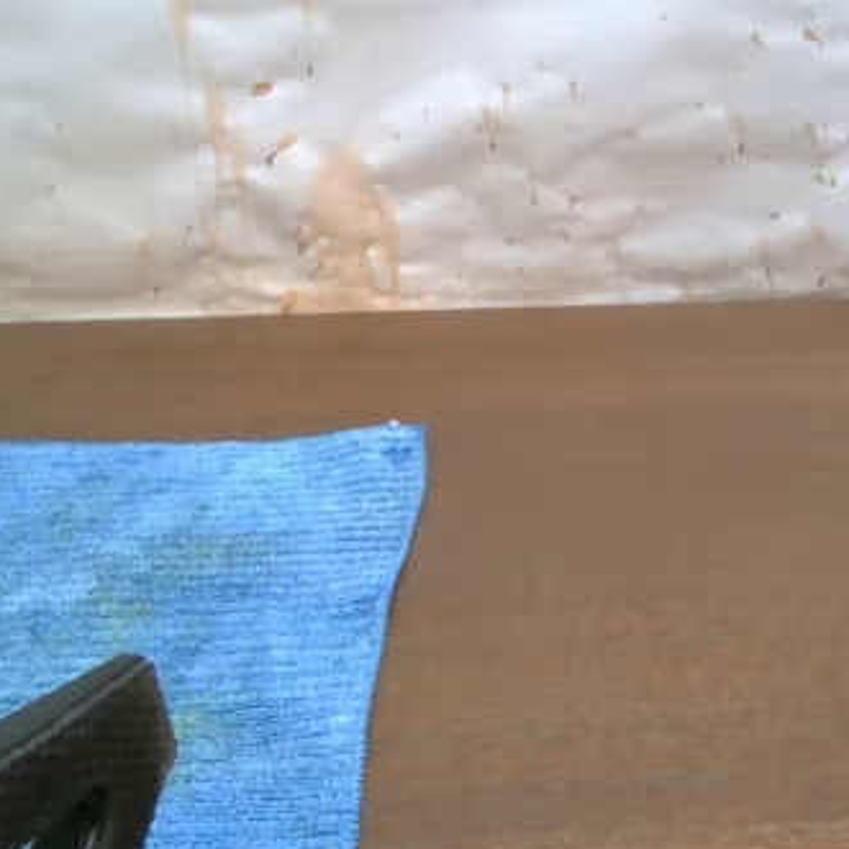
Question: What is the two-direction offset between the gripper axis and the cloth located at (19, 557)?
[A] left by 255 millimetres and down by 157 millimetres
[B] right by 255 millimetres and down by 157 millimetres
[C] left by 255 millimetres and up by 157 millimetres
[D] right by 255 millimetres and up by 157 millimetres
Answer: A

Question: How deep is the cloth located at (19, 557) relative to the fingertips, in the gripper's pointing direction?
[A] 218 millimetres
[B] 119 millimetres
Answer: A

